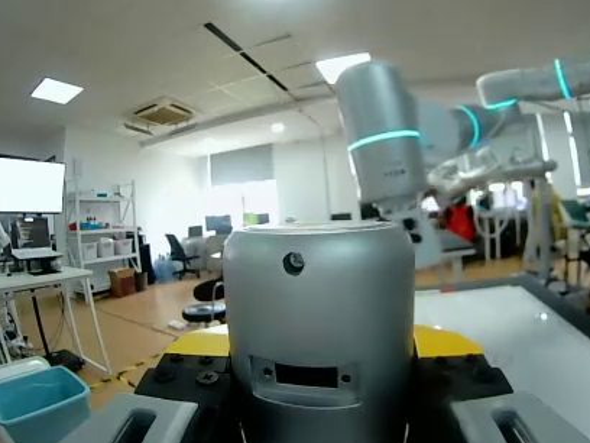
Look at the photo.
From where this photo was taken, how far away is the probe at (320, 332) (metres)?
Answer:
0.07 metres.
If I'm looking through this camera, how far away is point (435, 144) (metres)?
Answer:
0.41 metres.
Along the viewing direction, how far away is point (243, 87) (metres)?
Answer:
3.56 metres.
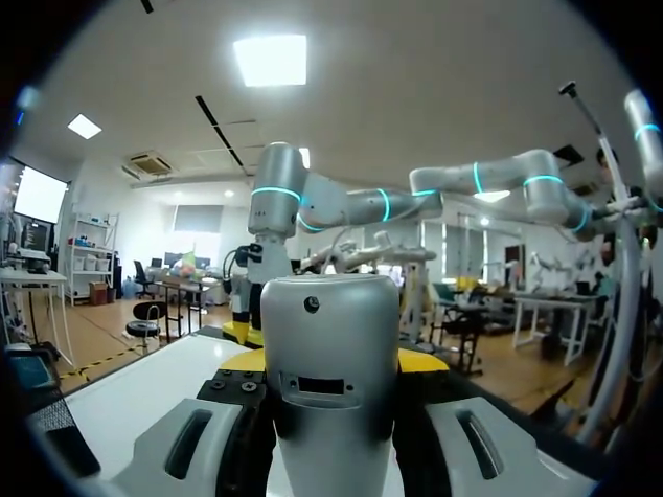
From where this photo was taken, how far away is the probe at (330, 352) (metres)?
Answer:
0.06 metres.
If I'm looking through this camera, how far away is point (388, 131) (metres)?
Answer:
2.34 metres.
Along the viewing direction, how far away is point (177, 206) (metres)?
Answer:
4.49 metres.
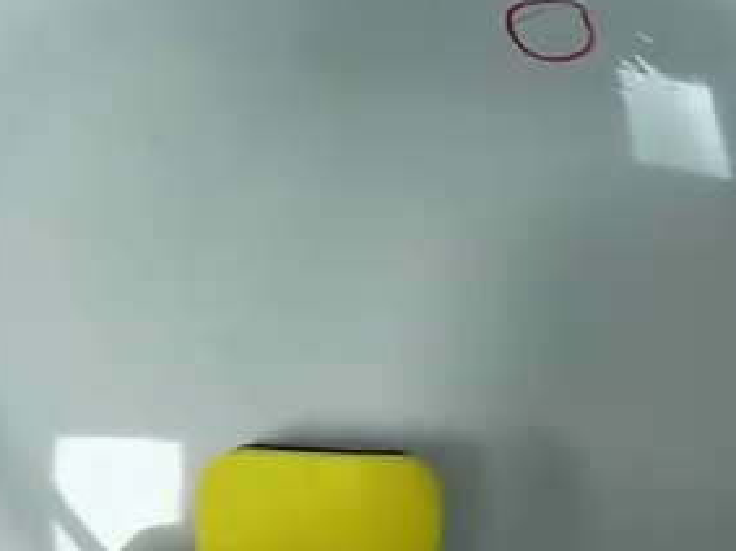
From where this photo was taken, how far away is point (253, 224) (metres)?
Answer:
0.14 metres.
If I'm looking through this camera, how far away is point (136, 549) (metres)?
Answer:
0.12 metres.
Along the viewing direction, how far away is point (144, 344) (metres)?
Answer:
0.13 metres.
